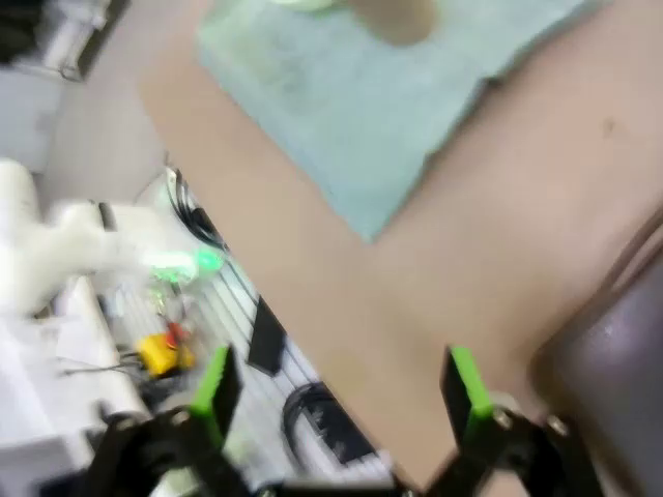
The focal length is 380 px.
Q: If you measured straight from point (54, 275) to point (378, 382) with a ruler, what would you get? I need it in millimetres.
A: 436 millimetres.
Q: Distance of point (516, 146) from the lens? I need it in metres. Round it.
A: 0.27 metres.
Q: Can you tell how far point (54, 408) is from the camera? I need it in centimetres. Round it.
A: 55 centimetres.
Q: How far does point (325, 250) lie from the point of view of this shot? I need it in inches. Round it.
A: 14 inches.
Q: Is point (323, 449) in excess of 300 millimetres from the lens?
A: Yes.
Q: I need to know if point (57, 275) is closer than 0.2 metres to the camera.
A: No.
